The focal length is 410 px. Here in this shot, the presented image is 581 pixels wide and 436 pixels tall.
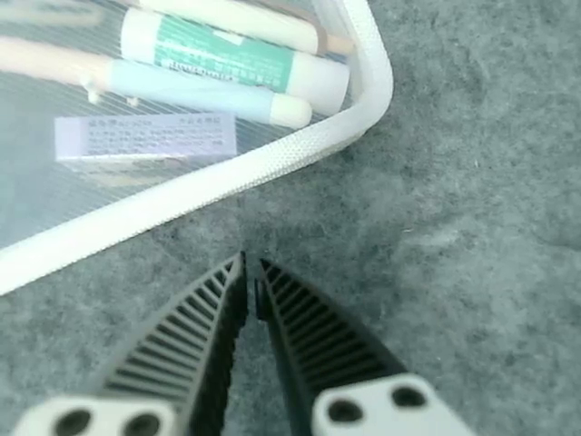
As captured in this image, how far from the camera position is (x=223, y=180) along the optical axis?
0.484 ft

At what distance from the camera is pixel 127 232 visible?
0.14m

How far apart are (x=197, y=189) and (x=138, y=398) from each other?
0.08 metres

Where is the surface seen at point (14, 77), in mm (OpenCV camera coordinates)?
(-105, -55, 155)

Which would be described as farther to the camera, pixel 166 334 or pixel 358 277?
pixel 358 277

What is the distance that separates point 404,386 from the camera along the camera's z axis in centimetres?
7.8

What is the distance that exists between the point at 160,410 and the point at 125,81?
12.9 centimetres

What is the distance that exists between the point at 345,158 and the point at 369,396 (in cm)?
11.2

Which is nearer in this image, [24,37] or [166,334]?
[166,334]

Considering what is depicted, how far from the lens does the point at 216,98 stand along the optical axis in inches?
6.30

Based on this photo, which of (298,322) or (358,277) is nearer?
(298,322)

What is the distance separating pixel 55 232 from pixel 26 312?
34 mm

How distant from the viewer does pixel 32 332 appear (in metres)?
0.15

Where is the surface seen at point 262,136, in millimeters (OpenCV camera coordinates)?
(-10, -32, 155)

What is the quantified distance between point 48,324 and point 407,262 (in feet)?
0.45

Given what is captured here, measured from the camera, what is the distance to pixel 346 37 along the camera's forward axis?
163 mm

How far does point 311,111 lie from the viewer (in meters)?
0.16

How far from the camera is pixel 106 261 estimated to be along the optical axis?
0.15 metres

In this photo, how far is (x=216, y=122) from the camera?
15.8 cm

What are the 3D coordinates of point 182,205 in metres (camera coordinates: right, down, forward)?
(-0.039, -0.006, 0.146)

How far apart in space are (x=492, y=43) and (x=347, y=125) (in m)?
0.08
